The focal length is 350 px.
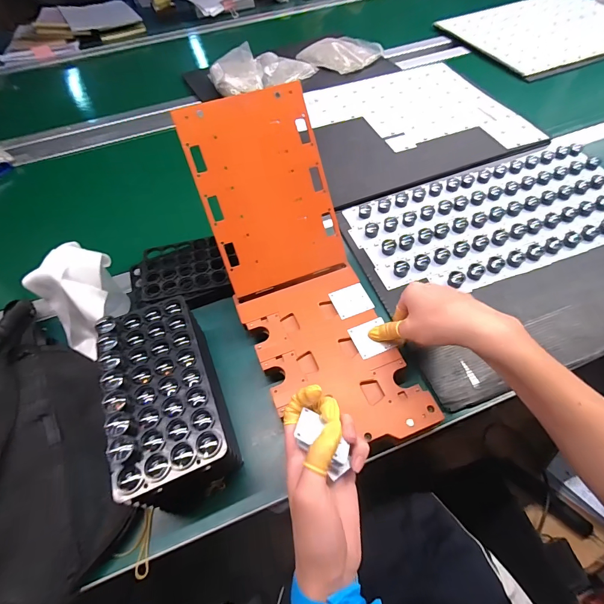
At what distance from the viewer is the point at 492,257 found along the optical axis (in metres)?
0.506

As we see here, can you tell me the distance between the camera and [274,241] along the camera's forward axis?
0.456m

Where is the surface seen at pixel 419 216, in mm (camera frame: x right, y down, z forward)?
(192, -139, 566)

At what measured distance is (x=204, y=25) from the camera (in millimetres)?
1141

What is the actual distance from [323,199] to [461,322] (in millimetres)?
234

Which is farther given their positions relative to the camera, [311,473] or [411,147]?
[411,147]

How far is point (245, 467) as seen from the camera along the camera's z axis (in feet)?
1.255

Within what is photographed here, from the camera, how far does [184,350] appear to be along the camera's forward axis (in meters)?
0.372

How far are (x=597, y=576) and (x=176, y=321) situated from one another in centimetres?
95.1

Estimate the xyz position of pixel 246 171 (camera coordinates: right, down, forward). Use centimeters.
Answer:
(-6.9, -16.3, 43.0)

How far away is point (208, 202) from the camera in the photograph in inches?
16.80

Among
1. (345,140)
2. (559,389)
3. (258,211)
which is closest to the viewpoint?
(559,389)

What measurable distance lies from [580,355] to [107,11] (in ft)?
4.925

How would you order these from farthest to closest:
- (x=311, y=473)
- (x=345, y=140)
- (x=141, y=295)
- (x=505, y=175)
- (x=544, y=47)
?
(x=544, y=47) > (x=345, y=140) > (x=505, y=175) > (x=141, y=295) > (x=311, y=473)

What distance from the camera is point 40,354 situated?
452 millimetres

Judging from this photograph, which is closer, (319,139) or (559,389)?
(559,389)

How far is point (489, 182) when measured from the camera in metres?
0.604

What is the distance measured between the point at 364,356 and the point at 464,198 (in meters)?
0.349

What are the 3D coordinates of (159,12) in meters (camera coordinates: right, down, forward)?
(-0.473, -0.959, 1.145)

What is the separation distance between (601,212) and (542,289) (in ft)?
0.655

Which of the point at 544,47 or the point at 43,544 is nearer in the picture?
the point at 43,544

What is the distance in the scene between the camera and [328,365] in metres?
0.411

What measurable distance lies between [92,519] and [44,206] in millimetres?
730
